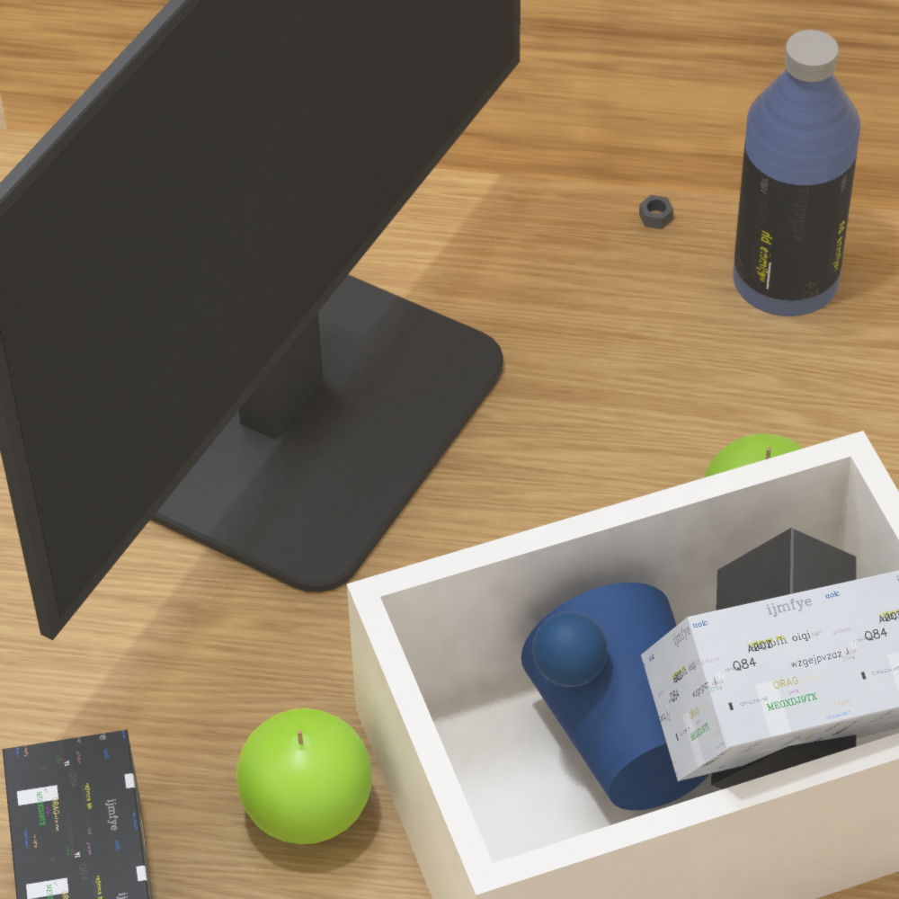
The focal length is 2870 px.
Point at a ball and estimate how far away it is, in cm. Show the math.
Location: (570, 649)
Edge pixels: (532, 649), (607, 649)
Size in pixels = 607 − 532 = 75 px
True size ≈ 3.9 cm
Depth = focal length × true size / size in pixels = 2870 × 3.9 / 75 = 149.2 cm
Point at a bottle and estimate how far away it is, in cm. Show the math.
Location: (796, 183)
Edge pixels: (742, 166), (853, 179)
Size in pixels = √((853 − 742)² + (179 − 166)²) = 112 px
True size ≈ 6.6 cm
Depth = focal length × true size / size in pixels = 2870 × 6.6 / 112 = 169.1 cm
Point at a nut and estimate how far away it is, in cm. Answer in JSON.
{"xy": [658, 206], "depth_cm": 184.8}
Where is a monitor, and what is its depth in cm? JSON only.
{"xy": [225, 285], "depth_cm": 155.2}
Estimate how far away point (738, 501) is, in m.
1.565
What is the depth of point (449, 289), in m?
1.811
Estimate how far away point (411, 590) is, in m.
1.521
